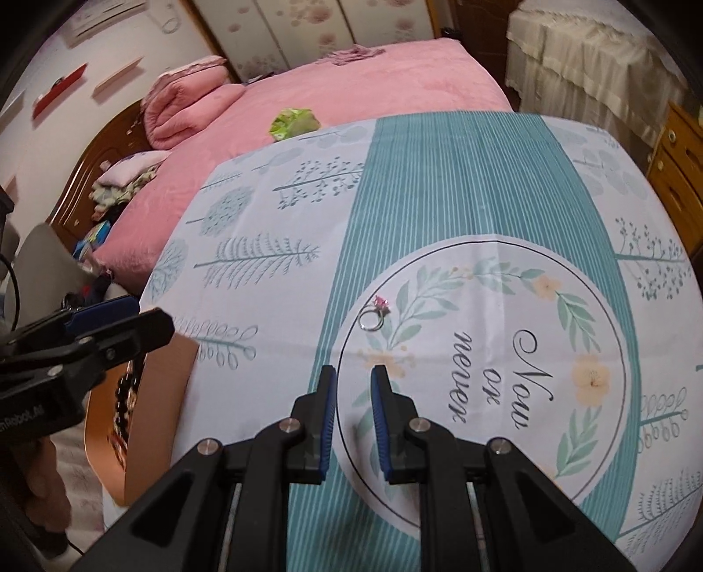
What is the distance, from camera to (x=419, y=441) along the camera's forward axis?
0.238ft

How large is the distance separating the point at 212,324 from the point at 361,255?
0.143m

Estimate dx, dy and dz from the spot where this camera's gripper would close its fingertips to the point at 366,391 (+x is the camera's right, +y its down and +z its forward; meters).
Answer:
(0.007, 0.016, 0.025)

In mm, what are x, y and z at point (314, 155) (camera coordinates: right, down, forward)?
(-47, -182, 296)

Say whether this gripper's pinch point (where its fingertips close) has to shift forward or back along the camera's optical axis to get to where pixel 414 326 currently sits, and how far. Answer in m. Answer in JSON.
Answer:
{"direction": "forward", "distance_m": 0.034}

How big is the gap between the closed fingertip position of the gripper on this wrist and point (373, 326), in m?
0.049

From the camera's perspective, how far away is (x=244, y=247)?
250mm

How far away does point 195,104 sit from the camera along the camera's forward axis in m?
1.128

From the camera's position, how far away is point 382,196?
0.225 metres

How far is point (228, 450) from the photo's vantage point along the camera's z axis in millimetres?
69

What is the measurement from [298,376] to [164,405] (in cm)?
12.5

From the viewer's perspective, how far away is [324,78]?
3.058 feet

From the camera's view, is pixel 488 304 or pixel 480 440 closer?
pixel 480 440

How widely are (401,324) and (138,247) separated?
37.10 inches

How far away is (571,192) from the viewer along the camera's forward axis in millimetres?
169

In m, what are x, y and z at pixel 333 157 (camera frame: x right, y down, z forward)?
(-0.022, -0.169, 0.280)

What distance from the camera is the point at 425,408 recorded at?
0.139 metres

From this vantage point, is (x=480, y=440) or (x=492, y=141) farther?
(x=492, y=141)

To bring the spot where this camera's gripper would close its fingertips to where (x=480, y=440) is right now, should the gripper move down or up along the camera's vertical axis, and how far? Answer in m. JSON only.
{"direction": "down", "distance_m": 0.038}

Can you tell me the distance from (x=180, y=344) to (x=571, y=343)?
11.33 inches

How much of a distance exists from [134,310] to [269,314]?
10.6 cm

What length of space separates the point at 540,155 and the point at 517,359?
0.222 m

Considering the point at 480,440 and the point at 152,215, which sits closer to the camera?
the point at 480,440

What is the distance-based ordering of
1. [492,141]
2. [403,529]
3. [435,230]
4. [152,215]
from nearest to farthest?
[403,529] < [435,230] < [492,141] < [152,215]

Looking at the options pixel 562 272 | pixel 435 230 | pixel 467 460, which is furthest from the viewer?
pixel 435 230

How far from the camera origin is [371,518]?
0.116 meters

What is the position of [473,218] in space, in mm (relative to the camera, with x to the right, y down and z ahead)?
(94, -66, 187)
